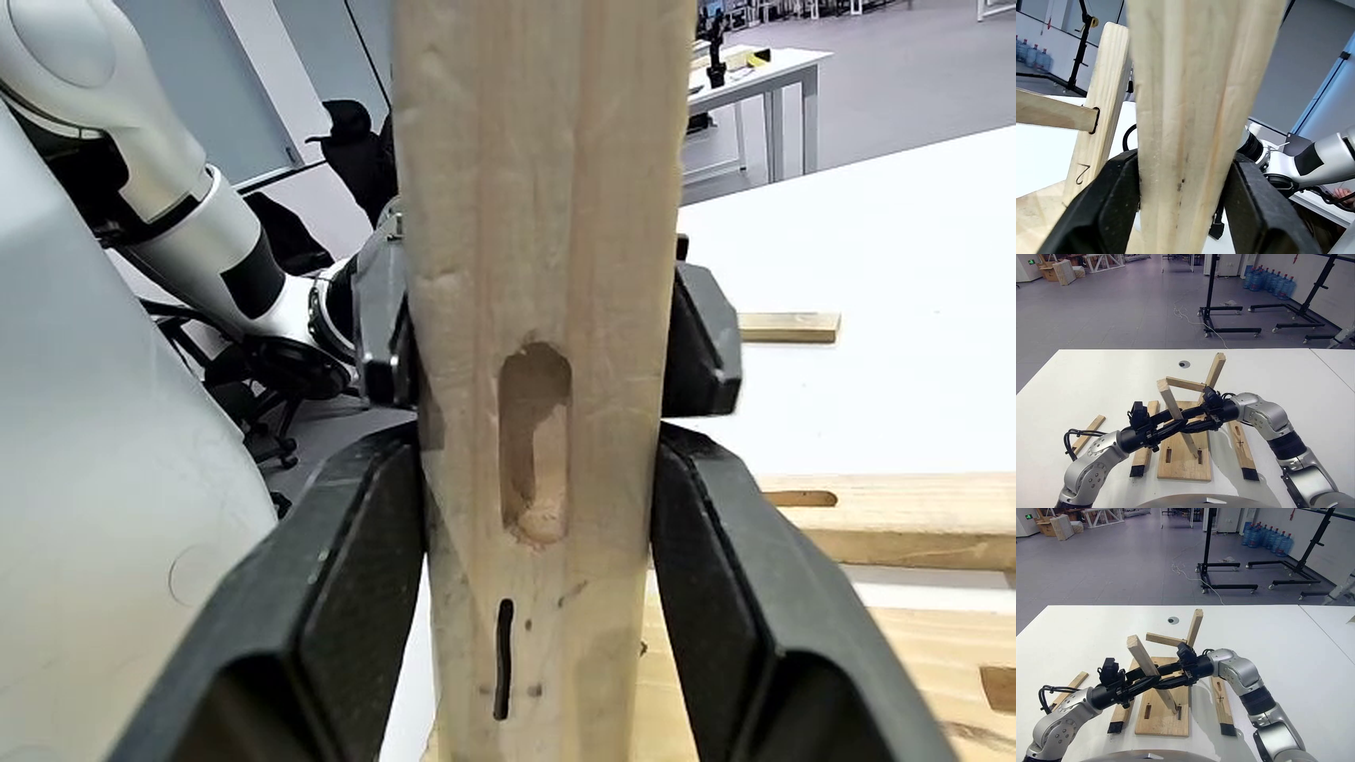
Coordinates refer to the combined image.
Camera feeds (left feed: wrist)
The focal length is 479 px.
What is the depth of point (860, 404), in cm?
27.4
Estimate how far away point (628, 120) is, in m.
0.064
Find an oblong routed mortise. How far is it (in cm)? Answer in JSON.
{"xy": [537, 435], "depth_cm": 8.0}
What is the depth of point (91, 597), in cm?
15.5
